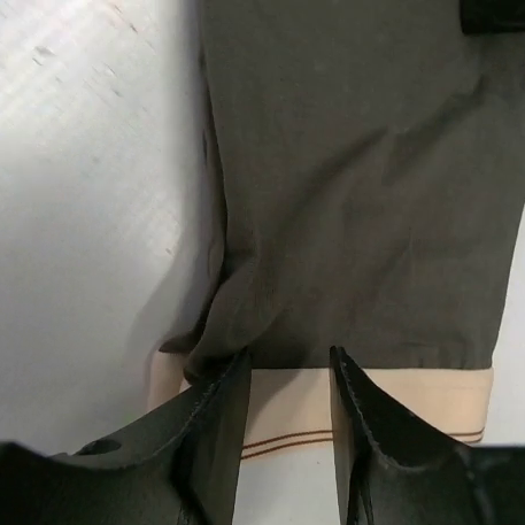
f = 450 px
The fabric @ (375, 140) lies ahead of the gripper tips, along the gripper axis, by 6.6cm.
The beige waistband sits 16.7cm from the camera.
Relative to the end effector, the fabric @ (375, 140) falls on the right.
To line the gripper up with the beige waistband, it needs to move 0.2cm left.
